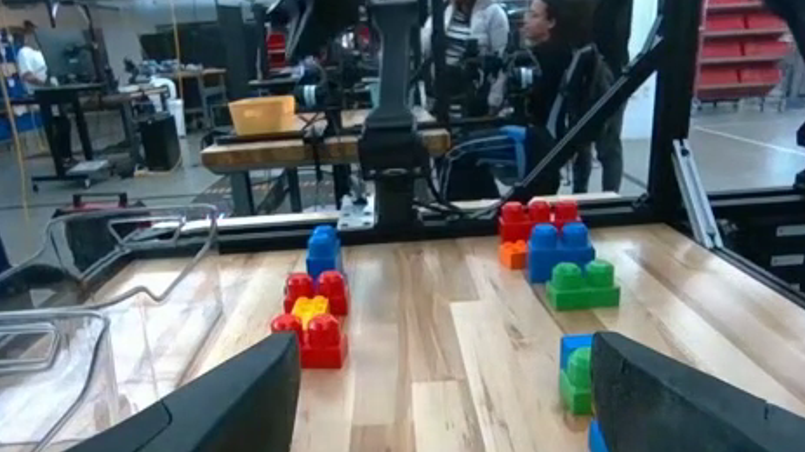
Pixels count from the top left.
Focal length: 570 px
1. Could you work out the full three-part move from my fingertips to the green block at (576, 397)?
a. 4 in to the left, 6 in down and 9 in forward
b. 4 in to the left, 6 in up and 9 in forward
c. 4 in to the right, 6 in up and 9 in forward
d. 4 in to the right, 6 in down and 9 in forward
d
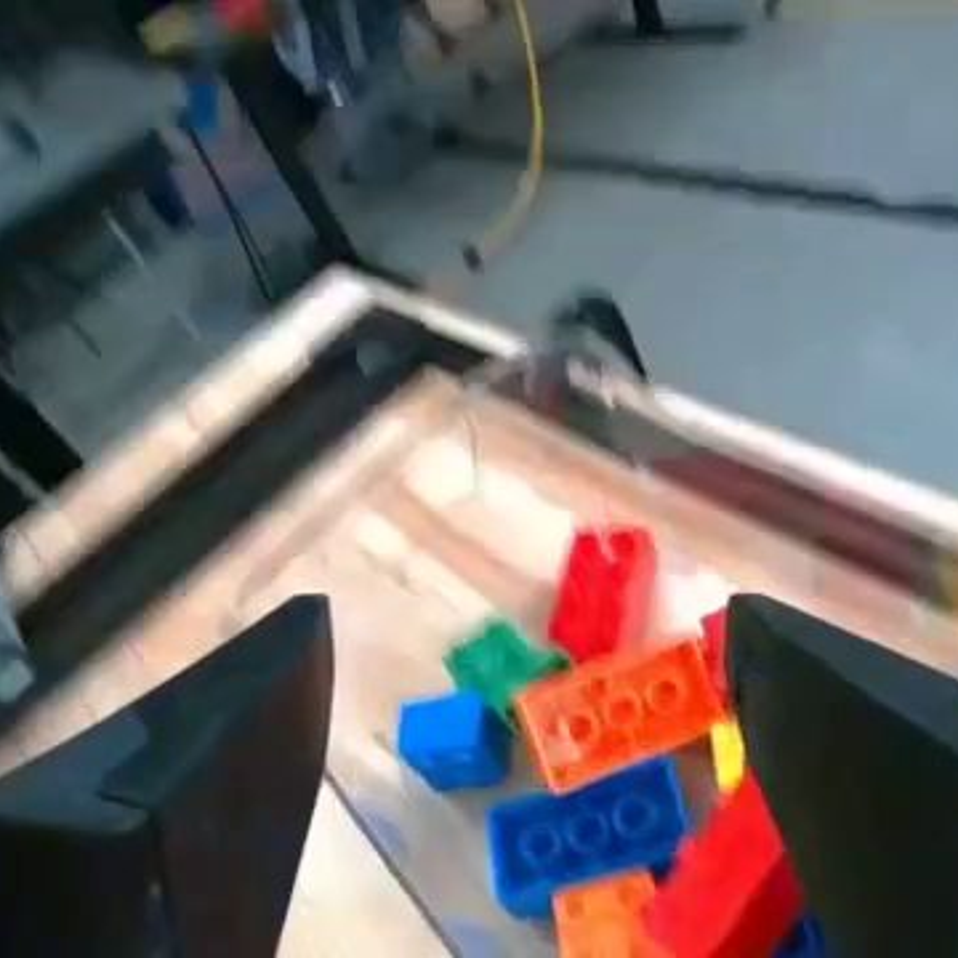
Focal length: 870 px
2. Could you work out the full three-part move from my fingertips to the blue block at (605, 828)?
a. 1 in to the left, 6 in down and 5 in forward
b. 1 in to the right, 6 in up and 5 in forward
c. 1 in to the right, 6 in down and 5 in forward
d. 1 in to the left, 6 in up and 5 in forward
c
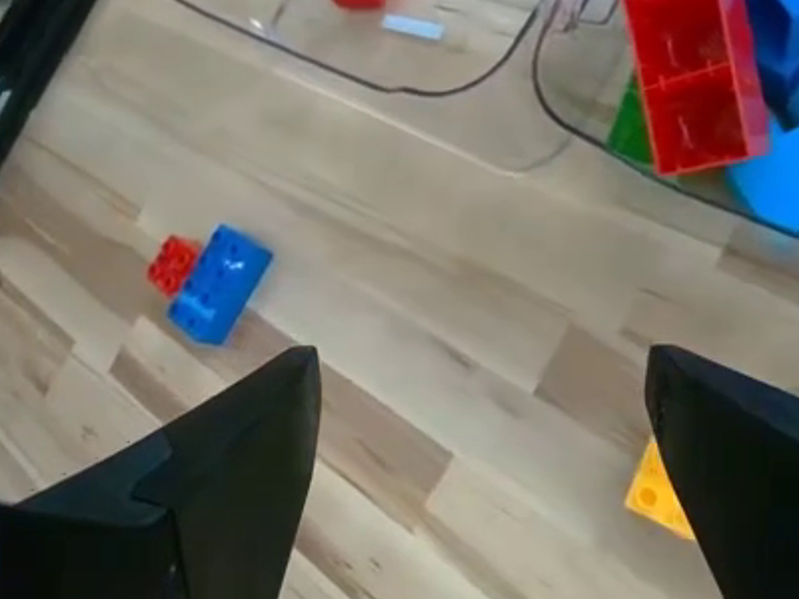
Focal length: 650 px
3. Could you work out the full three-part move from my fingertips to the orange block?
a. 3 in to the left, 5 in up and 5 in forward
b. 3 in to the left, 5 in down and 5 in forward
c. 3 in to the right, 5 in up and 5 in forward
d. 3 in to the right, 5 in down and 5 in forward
d
